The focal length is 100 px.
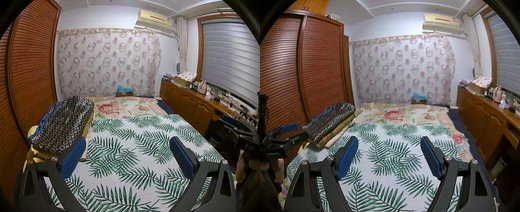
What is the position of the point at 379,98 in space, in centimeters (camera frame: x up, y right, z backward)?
(31.4, -22.2, -230.7)

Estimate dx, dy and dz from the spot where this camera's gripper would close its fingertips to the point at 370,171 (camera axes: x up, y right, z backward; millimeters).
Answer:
(-147, -58, -145)

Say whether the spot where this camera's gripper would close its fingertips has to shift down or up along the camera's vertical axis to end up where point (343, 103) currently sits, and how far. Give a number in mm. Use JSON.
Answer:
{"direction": "up", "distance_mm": 91}

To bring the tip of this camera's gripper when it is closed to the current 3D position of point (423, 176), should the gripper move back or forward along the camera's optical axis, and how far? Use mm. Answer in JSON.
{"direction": "forward", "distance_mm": 109}

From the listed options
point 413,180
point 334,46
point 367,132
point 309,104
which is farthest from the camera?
point 334,46

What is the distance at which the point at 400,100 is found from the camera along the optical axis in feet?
7.217

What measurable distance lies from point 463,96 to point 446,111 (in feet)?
2.662

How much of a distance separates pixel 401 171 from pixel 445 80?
2.057 m

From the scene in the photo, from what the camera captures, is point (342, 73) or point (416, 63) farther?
point (416, 63)

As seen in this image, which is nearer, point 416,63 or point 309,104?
point 309,104

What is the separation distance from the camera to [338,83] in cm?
120.8

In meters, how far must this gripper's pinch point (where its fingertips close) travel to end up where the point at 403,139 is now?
0.296

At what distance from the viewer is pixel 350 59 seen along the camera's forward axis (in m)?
2.142

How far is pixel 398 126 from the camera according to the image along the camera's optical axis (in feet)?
1.661

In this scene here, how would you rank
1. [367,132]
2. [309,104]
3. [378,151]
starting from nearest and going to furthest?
1. [378,151]
2. [367,132]
3. [309,104]

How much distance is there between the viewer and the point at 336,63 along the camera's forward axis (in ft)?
3.632

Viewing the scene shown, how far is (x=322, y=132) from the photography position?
401 millimetres

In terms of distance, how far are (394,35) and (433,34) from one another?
0.822 meters

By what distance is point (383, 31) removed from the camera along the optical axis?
1.726 meters

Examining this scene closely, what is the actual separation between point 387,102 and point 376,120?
125.8 centimetres

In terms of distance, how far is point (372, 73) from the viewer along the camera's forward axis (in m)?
2.142

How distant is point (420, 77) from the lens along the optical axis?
1.930m

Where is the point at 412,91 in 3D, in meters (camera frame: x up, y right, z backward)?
(0.434, 0.494, -2.067)

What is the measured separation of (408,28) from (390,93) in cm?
154.4

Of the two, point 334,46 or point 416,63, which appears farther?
point 416,63

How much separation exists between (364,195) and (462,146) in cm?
75.5

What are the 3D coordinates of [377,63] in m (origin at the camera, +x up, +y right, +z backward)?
(1.045, -0.243, -2.032)
